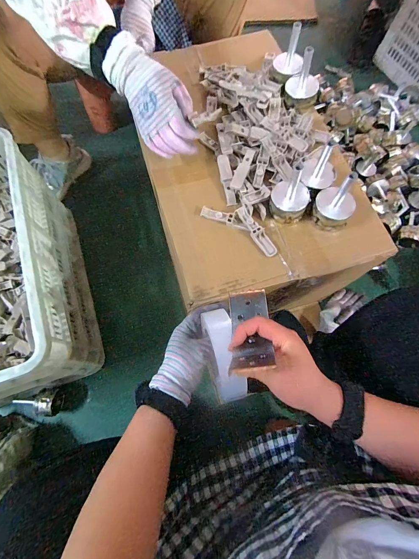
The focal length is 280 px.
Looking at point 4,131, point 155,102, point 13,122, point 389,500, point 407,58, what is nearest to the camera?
point 389,500

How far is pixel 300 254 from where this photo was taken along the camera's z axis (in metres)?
0.473

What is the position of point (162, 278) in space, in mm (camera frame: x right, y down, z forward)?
(-139, -3, 842)

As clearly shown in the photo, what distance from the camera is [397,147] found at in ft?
3.030

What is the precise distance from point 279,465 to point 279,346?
0.186 metres

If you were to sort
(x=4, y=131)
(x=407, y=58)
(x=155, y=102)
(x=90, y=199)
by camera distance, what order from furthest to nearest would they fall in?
(x=407, y=58), (x=90, y=199), (x=4, y=131), (x=155, y=102)

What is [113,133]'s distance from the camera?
98.2 cm

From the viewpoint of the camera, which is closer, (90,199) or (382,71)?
(90,199)

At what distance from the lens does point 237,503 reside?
35.6 cm

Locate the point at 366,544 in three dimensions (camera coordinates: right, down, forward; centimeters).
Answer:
(12.8, 21.6, 23.1)

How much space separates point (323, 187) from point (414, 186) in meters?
0.613

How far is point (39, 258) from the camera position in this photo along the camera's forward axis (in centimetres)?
58.8

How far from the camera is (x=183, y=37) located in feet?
2.382

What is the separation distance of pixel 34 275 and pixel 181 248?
272 mm

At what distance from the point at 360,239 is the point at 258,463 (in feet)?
1.242

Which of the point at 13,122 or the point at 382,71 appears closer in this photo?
the point at 13,122

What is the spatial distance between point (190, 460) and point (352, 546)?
19.9cm

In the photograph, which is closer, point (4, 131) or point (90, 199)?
point (4, 131)

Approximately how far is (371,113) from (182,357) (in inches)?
44.58

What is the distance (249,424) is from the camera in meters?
0.395

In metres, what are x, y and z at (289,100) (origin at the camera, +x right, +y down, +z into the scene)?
(0.158, -0.354, 0.558)

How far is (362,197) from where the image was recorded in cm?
48.9

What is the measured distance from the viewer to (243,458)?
379 millimetres
